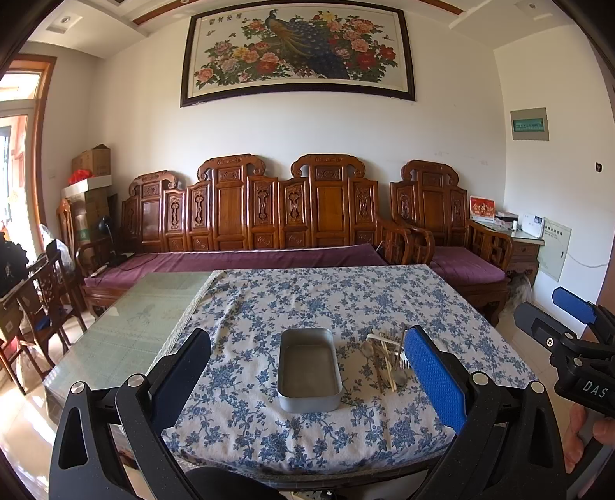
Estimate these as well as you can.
The distance from the camera to the spot at <334, 313> comes out to 71 centimetres.
In the real scene, the spot at <334, 313> and the spot at <294, 428> are separated by 40 centimetres, point to point.
From where the picture was taken, the spot at <472, 130> is about 152 centimetres away.
